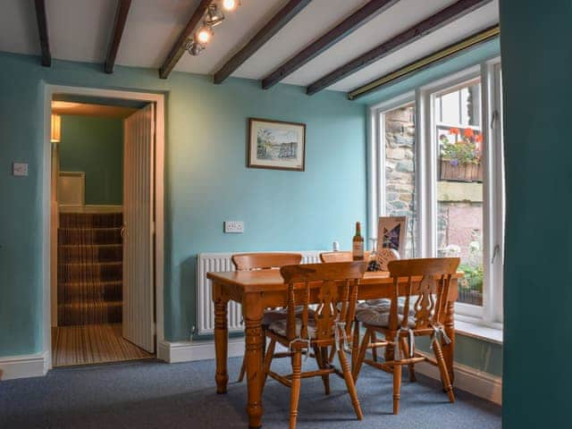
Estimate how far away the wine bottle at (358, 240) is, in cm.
338.3
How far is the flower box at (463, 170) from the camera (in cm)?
387.4
